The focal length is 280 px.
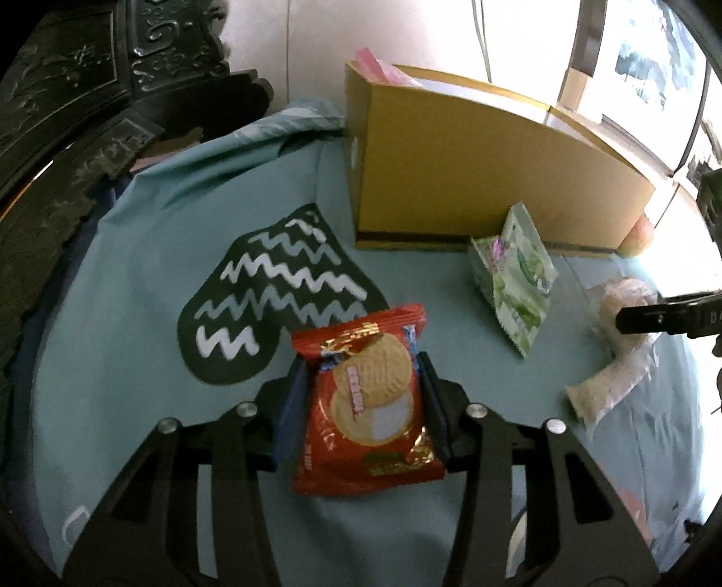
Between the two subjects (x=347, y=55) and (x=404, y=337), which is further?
(x=347, y=55)

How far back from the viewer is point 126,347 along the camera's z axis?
134 millimetres

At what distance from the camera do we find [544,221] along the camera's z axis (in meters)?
0.19

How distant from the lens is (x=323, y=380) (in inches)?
4.27

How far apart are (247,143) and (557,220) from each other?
0.31 meters

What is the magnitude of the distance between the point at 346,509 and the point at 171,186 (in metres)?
0.30

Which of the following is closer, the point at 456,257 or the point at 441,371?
the point at 441,371

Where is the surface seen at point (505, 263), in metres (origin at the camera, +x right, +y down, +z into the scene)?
(0.098, -0.016, 0.170)

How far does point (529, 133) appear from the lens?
0.13 m

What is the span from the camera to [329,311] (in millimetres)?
167

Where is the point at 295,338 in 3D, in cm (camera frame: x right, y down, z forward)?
(-3.0, 2.4, 12.7)

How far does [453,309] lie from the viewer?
0.18m

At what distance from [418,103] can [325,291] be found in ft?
0.41

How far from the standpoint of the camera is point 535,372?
0.15 metres

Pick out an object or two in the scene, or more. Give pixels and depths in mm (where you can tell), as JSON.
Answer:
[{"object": "teal printed cloth", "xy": [136, 294], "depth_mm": 160}, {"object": "red foil biscuit packet", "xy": [366, 407], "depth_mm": 97}, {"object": "long clear-wrapped cereal bar", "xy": [605, 389]}]

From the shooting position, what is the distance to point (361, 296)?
0.18 meters

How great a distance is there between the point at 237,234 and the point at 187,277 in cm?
5.3
